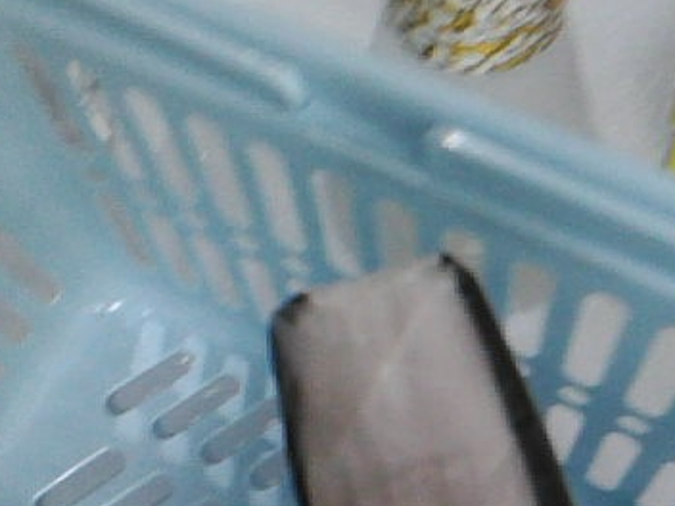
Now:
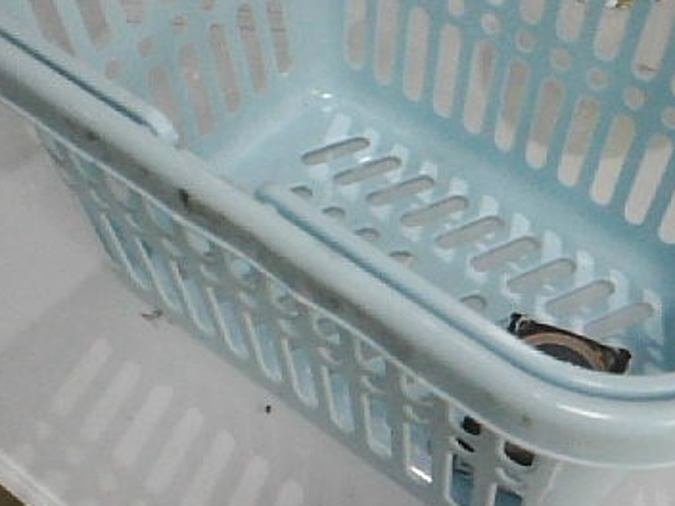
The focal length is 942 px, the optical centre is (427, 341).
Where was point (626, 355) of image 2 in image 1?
out of view
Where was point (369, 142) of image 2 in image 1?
[192, 360]
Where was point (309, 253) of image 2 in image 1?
out of view
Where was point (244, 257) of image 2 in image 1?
out of view
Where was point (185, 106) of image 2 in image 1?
out of view
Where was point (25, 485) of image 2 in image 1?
out of view
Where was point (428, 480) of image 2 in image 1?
out of view
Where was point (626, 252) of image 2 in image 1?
hidden
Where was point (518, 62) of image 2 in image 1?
hidden
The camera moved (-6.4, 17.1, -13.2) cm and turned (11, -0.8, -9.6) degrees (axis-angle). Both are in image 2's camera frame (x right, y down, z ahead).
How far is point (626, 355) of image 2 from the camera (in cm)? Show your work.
Match in image 1: out of view, so can't triangulate
Depth: about 41.1 cm
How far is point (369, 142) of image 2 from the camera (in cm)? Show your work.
Match in image 1: (192, 360)
Lens distortion: small
Without the rotation = (192, 360) rotated by (-11, 0.8, 9.6) degrees = (187, 503)
Parallax in y = 503 - 142 = 361 px
Pixels from centre = 503 - 341 = 162 px
Depth = (focal length * move down - pixels from centre * move ahead) / parallax = (942 * 17.1 - 162 * (-13.2)) / 361 = (16108.2 - (-2138.4)) / 361 = 18246.6 / 361 = 50.5 cm
